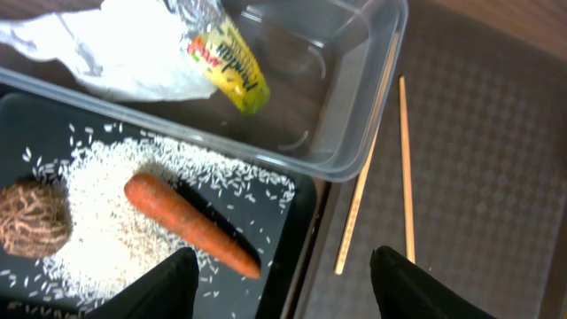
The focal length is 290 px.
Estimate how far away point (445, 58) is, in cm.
29.8
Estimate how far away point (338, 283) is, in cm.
27.7
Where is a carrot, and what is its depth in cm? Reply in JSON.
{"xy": [151, 195], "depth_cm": 21.8}
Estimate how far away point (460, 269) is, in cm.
30.4
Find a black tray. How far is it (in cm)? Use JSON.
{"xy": [36, 118], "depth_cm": 22.7}
